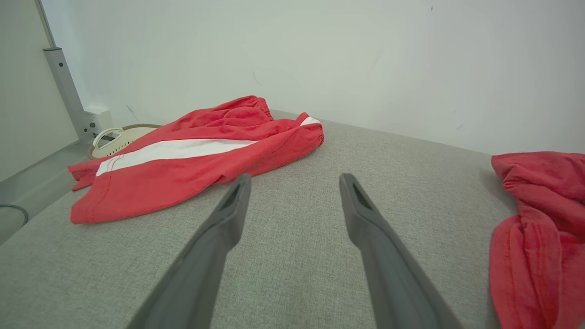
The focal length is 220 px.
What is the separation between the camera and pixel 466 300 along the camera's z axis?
0.164 metres

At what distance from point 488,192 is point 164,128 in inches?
18.56

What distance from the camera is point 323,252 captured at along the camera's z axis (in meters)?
0.190

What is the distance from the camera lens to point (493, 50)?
478mm

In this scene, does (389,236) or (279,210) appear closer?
(389,236)

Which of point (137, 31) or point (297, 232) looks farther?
point (137, 31)

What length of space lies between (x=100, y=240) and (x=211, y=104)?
0.545 meters

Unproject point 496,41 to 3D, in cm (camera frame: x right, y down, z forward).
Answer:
(45.6, -25.5, 46.9)

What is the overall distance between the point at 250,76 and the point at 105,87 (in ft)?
1.689

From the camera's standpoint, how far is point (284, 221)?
8.33 inches

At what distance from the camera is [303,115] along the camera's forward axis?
1.113 ft

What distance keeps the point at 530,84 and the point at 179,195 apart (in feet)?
2.475

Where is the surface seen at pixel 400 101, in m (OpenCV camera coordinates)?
(0.281, -0.143, 0.569)

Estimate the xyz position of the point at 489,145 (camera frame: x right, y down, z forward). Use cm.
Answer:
(52.9, -3.2, 57.5)

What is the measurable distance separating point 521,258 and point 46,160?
1064 millimetres

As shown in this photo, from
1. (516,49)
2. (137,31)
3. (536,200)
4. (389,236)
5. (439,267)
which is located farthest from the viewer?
(137,31)

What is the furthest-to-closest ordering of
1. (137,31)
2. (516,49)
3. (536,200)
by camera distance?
(137,31) > (516,49) > (536,200)

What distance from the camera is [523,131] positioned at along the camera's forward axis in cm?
54.1

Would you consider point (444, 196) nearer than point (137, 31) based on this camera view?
Yes

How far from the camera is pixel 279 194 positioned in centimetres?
24.0

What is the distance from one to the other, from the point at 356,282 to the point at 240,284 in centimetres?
9.0

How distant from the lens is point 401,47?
514 millimetres

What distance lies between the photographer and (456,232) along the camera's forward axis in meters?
0.218
